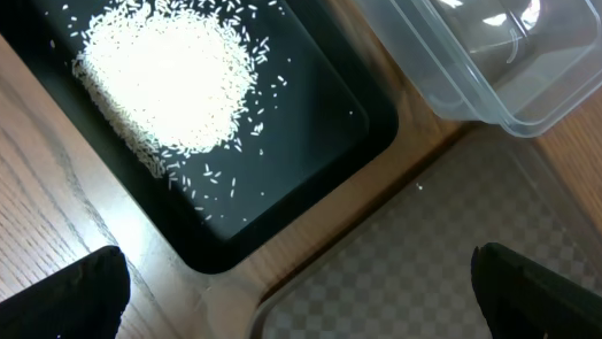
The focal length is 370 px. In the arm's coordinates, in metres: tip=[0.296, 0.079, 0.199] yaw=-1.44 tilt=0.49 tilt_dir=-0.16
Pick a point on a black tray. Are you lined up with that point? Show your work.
Black tray: pixel (332, 124)
Where the gripper would land: (258, 177)
Error right in the image ≈ 0.061 m
Error up in the image ≈ 0.043 m
Image right, in the arm's axes = (cos(yaw), sin(yaw)) = (cos(-1.44), sin(-1.44)) = (0.130, -0.991)
Image up, in the arm's axes = (-sin(yaw), cos(yaw)) = (0.991, 0.130)
Move = error right · image right + error up · image up = 0.061 · (0.130, -0.991) + 0.043 · (0.991, 0.130) = (0.051, -0.055) m
New position = tip + move = (0.296, 0.079) + (0.051, -0.055) = (0.347, 0.024) m
Length of the move = √(0.051² + (-0.055)²) = 0.075 m
Lined up (within 0.02 m)? 0.075 ≥ 0.02, so no
